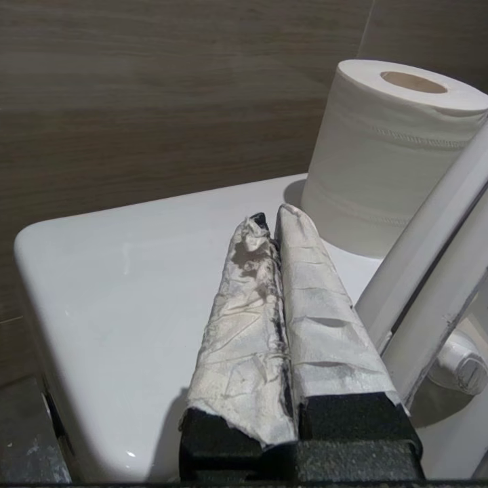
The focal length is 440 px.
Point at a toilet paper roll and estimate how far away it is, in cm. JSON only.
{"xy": [385, 150], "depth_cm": 26.2}
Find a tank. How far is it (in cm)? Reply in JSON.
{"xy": [120, 284], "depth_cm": 23.8}
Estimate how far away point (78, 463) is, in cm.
18.9
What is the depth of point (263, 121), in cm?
45.6
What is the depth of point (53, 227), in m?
0.27
